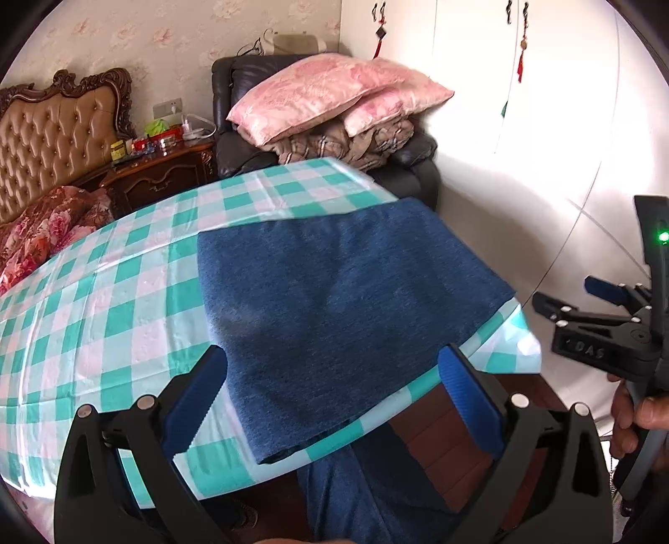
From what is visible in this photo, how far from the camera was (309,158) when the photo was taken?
2.514ft

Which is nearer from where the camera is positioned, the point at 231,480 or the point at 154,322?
the point at 231,480

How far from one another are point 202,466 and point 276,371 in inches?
4.68

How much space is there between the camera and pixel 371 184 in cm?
51.5

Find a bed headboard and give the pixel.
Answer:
(54,130)

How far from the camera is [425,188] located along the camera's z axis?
3.238 ft

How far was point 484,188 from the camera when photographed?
86.9 centimetres

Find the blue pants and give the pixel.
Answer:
(335, 301)

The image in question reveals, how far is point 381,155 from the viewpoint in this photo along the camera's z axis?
0.92 meters

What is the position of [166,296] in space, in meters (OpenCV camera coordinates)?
(-0.222, 0.030, 0.292)

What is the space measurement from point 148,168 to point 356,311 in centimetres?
109.2

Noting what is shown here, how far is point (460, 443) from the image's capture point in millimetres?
666

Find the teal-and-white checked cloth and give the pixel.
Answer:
(105, 293)

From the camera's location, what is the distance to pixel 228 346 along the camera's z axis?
221 millimetres

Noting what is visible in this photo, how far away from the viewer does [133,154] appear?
34.05 inches

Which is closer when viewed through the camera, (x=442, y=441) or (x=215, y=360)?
(x=215, y=360)

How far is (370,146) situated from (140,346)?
91.9 centimetres

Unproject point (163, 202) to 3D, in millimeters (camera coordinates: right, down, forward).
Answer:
(-389, -166, 484)

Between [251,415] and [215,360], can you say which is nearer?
[215,360]

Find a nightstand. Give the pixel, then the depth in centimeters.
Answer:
[167,176], 88.9 centimeters

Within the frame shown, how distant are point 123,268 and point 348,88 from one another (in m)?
0.80
